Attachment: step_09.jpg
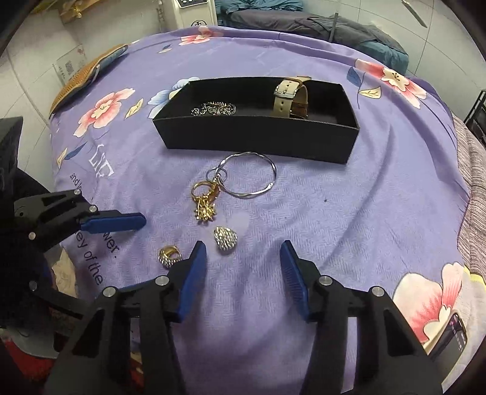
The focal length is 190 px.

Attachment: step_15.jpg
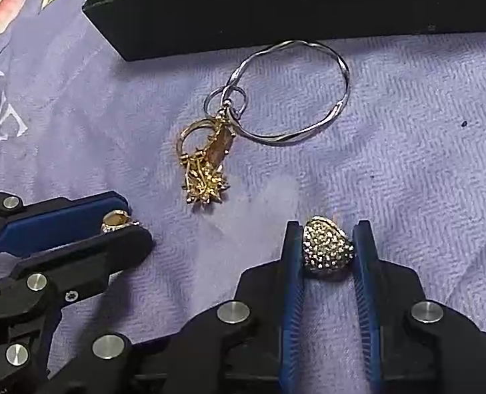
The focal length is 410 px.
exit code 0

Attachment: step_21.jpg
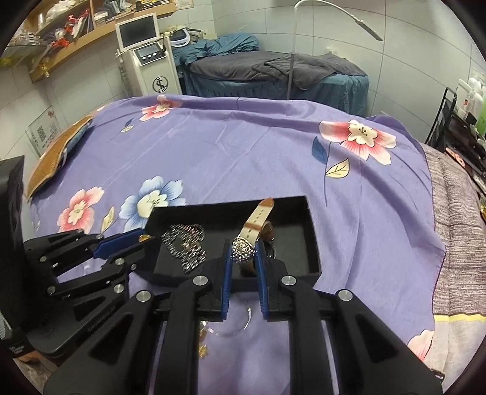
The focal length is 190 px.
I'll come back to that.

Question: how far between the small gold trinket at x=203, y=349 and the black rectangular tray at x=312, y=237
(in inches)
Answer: 6.3 inches

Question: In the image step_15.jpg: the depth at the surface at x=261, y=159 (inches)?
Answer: 5.9 inches

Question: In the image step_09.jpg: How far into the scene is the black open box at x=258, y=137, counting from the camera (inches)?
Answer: 6.2 inches

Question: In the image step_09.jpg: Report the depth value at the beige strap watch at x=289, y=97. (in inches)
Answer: 5.4 inches

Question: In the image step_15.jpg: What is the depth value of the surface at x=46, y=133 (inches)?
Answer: 8.4 inches

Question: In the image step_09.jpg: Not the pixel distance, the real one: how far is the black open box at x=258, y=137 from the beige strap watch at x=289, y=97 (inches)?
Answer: 1.8 inches

